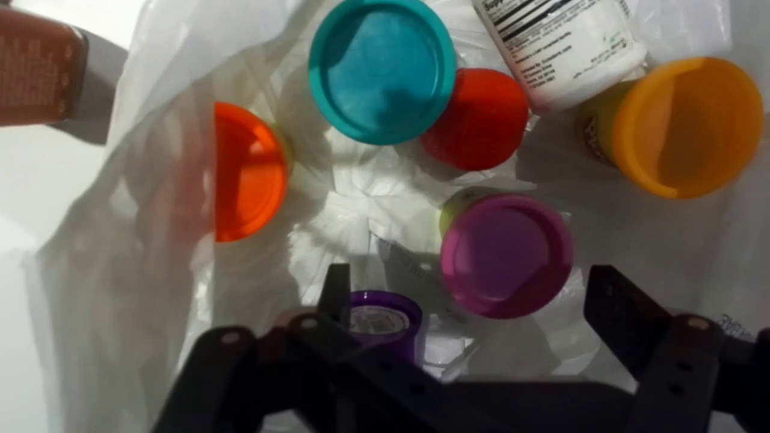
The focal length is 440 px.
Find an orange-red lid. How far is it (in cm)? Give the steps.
Position in the image: (252, 167)
Edge pixels: (251, 113), (252, 233)
Apparent size = √((252 − 251)² + (233 − 113)²) = 120 px
True size ≈ 4.3 cm
Distance = focal length × true size / apparent size = 440 × 4.3 / 120 = 15.8 cm
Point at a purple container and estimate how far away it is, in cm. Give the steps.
Position in the image: (506, 247)
Edge pixels: (441, 256), (572, 256)
Apparent size = 572 − 441 = 131 px
True size ≈ 5.2 cm
Distance = focal length × true size / apparent size = 440 × 5.2 / 131 = 17.5 cm
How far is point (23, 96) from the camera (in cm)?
16.4
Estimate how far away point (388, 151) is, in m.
0.21
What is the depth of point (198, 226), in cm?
14.8
